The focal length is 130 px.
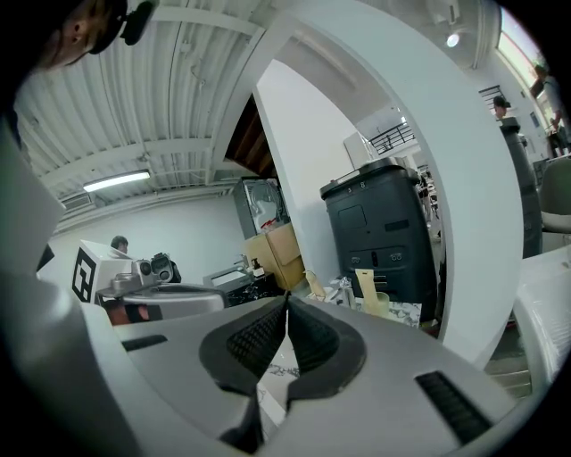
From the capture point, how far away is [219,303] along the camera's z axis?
4.50 inches

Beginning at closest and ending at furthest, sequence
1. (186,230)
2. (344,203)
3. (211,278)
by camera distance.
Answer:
1. (344,203)
2. (211,278)
3. (186,230)

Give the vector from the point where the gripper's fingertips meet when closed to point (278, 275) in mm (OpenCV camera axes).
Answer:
(-56, 290, 871)

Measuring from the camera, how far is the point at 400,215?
53.1cm

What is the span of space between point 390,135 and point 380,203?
6.037 metres

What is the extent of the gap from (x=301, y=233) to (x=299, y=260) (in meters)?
0.220

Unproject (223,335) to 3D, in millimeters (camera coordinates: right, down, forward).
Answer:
(-29, 48, 48)

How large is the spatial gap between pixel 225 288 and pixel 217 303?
0.909 m

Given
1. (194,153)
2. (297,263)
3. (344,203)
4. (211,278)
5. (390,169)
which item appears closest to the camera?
(390,169)

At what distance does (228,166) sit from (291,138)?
1768 mm

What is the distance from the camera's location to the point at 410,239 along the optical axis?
0.509 meters

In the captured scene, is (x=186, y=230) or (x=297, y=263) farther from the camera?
(x=186, y=230)

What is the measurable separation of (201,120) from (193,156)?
81.7 centimetres

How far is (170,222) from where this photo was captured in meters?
2.510

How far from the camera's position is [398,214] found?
536 mm

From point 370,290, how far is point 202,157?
2.952 meters

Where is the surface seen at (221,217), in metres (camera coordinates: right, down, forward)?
(-1.660, -0.310, 3.209)

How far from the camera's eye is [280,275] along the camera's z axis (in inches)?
37.88

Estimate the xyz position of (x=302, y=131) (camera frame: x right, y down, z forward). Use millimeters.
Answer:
(161, -1007, 1201)

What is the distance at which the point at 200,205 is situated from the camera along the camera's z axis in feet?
9.686

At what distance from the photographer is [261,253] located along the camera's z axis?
3.383ft

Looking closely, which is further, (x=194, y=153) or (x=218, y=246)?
(x=218, y=246)

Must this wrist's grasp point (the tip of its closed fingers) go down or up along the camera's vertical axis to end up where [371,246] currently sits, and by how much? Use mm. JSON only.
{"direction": "down", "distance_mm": 40}

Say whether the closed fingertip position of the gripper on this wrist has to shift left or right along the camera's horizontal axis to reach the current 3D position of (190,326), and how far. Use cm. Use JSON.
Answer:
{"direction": "left", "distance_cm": 3.7}

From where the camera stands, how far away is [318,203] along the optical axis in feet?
3.566

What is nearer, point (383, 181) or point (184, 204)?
point (383, 181)

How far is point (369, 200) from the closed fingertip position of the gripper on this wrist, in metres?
0.704
